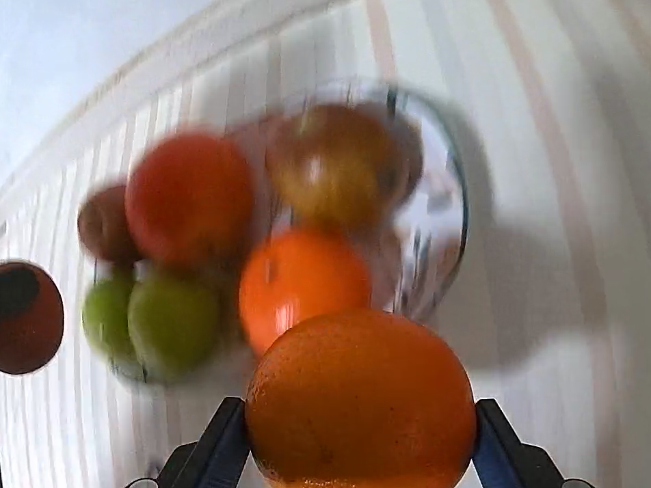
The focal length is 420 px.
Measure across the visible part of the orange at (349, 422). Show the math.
Physical size ≈ 5.5 cm
Opposite edges: (250, 440), (473, 400)
Size in pixels = √((473 - 250)² + (440 - 400)²) = 227 px
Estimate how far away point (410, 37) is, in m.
0.233
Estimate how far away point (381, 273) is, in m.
0.207
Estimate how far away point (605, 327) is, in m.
0.166
